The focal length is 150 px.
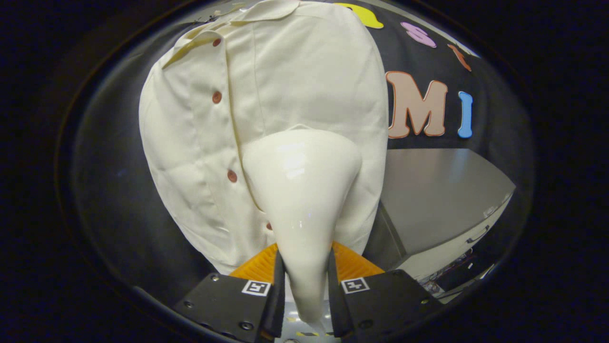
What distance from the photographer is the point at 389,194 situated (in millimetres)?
218

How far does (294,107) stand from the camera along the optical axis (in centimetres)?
12.5

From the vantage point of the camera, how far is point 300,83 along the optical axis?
11.5 cm

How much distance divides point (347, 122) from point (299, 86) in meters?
0.06

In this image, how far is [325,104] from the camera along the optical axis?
123 mm

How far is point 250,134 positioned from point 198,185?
0.10 metres

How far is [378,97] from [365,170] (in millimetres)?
88

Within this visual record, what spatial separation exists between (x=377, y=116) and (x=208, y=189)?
0.21 metres

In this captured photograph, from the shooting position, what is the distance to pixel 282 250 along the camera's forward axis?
0.11 meters

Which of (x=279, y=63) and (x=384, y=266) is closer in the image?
(x=279, y=63)

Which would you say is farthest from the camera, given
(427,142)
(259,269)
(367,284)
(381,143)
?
(427,142)

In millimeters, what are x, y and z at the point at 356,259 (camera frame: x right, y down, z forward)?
(36, 73, 95)

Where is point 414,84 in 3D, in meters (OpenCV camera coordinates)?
(0.402, -0.397, 0.367)

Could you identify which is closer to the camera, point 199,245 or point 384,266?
point 384,266

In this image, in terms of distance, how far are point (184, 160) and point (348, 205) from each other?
0.21m

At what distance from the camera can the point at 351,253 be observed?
4.17 inches

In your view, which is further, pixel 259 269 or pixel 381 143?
pixel 381 143

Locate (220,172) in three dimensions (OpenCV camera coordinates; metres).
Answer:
(-0.098, -0.004, 0.150)

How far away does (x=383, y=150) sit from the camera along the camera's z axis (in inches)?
5.69

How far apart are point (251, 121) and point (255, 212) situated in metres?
0.12

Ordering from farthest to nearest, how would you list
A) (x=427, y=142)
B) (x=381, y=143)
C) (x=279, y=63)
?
1. (x=427, y=142)
2. (x=381, y=143)
3. (x=279, y=63)

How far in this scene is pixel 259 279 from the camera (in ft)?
0.23

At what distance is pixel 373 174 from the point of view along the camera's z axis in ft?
0.50
